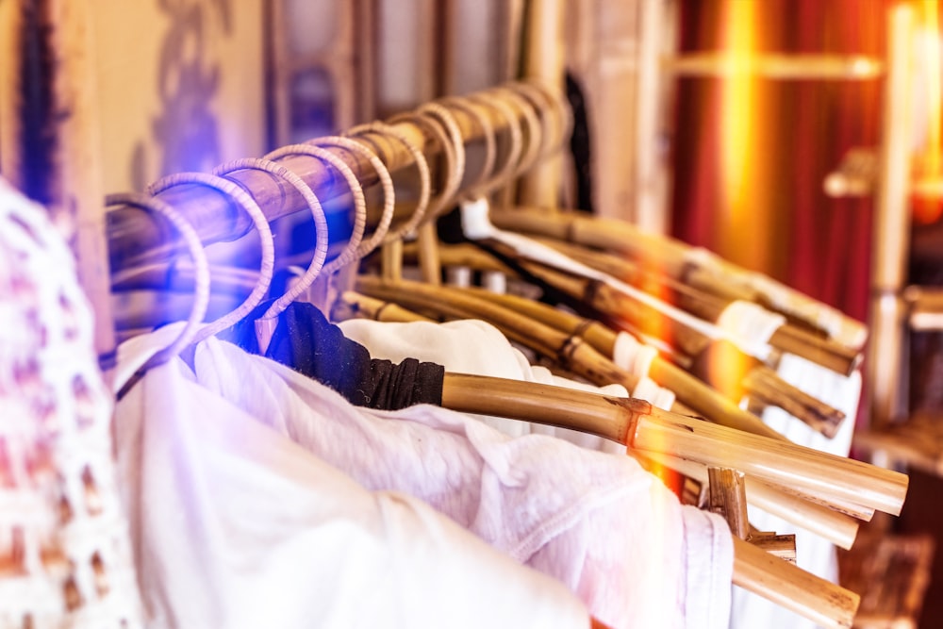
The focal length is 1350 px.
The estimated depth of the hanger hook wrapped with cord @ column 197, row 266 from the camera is 51.8cm.
